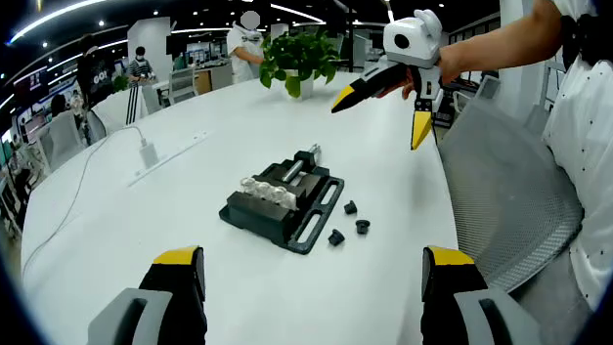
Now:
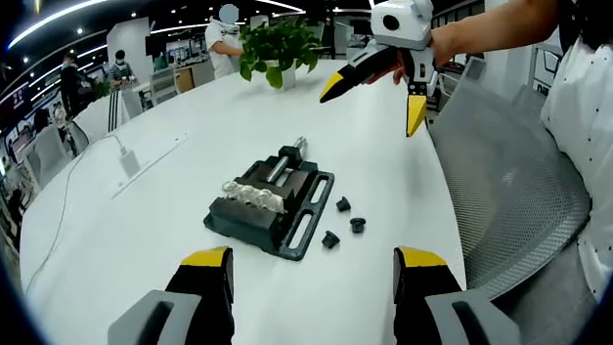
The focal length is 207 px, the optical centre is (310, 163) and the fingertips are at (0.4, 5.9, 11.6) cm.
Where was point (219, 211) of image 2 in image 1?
[236, 204]
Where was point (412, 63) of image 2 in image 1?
[419, 80]
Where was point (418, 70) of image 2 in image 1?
[425, 88]
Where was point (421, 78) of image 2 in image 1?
[427, 95]
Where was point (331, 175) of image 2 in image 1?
[342, 181]
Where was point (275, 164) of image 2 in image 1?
[290, 167]
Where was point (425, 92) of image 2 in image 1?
[430, 108]
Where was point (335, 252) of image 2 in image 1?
[340, 249]
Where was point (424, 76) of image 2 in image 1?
[430, 93]
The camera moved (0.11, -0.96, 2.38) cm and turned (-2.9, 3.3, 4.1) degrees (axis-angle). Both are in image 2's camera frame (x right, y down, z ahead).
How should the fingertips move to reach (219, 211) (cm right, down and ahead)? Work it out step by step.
Match in image 1: (236, 204)
Lens distortion: too large to triangulate
Estimated depth ≈ 20.4 cm
Right of the camera ≈ -9.8 cm
Down from the camera ≈ 5.3 cm
From the fingertips = (right, down, depth) - fingertips = (-9.8, 5.3, 20.4) - (0.4, 5.9, 11.6) = (-10.2, -0.6, 8.8) cm
Between the fingers? no
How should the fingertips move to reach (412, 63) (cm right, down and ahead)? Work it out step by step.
Match in image 1: (419, 80)
Lens distortion: too large to triangulate
Estimated depth ≈ 22.2 cm
Right of the camera ≈ 13.2 cm
Down from the camera ≈ -12.9 cm
From the fingertips = (right, down, depth) - fingertips = (13.2, -12.9, 22.2) - (0.4, 5.9, 11.6) = (12.8, -18.8, 10.6) cm
Between the fingers? no
